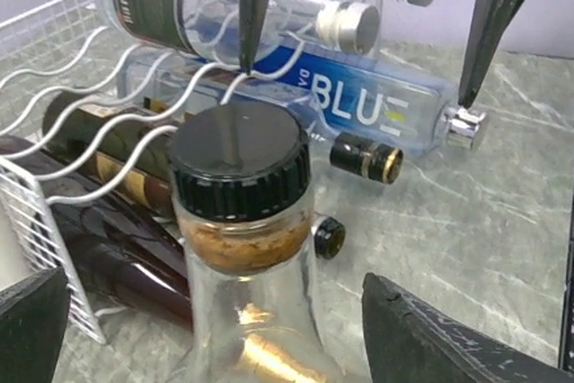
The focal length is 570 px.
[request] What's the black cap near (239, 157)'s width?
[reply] Around 2.6cm, I'd say.
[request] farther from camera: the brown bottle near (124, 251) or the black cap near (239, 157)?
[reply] Probably the brown bottle.
